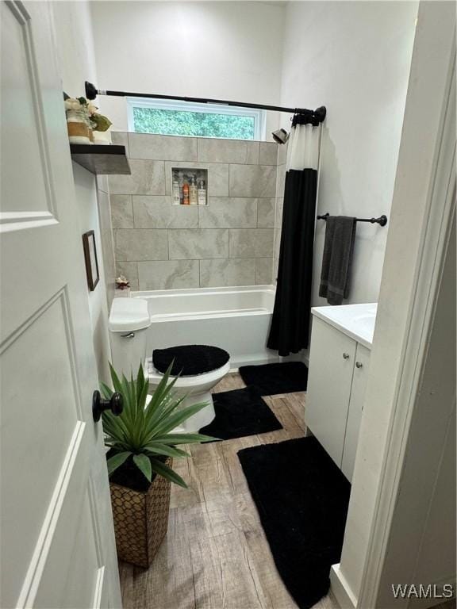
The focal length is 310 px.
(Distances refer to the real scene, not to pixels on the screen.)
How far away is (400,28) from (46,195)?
2.11 m

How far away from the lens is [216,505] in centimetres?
151

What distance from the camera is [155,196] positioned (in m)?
3.03

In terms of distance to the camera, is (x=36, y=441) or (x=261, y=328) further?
(x=261, y=328)

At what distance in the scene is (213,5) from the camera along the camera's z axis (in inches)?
109

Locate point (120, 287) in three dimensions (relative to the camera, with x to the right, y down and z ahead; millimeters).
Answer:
(-1003, -159, 2908)

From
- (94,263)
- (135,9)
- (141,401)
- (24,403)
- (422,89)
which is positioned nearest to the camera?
(24,403)

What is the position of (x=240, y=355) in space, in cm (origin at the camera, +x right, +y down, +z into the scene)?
(10, 47, 284)

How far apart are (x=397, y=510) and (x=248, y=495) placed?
0.86 metres

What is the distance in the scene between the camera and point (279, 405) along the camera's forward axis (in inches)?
90.5

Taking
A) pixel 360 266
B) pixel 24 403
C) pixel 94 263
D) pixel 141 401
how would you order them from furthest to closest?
pixel 360 266
pixel 94 263
pixel 141 401
pixel 24 403

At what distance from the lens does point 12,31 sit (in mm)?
404

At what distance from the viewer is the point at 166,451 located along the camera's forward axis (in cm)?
112

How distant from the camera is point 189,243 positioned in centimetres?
321

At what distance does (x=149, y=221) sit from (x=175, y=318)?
1.07 meters

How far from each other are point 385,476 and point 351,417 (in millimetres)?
583

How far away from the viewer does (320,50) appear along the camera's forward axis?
237cm

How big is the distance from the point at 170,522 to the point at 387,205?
2031mm

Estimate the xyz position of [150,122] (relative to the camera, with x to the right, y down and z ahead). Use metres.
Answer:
(-0.76, -1.77, 3.03)

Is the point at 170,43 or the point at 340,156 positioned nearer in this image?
the point at 340,156

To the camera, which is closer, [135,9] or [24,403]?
[24,403]

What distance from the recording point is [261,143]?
3.14 metres

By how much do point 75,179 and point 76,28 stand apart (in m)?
0.93
